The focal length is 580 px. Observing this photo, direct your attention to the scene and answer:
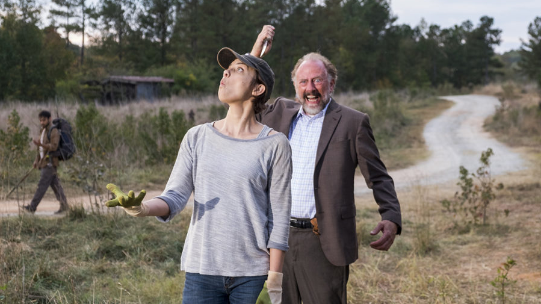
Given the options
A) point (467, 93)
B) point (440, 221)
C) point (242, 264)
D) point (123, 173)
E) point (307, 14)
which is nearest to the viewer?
point (242, 264)

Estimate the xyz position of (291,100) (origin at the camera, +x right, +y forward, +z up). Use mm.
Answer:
(126, 3447, 306)

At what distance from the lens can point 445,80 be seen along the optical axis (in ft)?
217

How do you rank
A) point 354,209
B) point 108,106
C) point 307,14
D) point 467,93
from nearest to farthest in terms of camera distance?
point 354,209 < point 108,106 < point 307,14 < point 467,93

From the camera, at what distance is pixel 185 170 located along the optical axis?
2.15 m

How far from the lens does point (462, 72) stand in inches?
2730

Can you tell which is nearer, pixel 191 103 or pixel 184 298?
pixel 184 298

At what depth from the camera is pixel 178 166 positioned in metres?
2.16

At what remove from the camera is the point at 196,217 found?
6.90 feet

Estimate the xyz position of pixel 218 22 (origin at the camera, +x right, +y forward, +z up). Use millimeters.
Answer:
(-3385, 37416, 8376)

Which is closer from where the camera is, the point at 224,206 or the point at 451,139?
the point at 224,206

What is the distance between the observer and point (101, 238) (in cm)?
681

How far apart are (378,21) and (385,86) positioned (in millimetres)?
6187

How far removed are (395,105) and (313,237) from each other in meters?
25.1

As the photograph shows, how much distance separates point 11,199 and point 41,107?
12665 mm

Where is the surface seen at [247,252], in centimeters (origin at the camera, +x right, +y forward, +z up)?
(-8, 205, -36)

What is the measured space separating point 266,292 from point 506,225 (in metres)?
7.16

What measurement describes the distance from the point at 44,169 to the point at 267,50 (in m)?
6.66

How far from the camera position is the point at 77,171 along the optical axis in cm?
817

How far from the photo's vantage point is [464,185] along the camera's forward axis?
12.9m

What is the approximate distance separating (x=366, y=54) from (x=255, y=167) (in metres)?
52.5

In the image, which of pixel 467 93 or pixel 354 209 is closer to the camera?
pixel 354 209

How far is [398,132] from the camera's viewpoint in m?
22.5
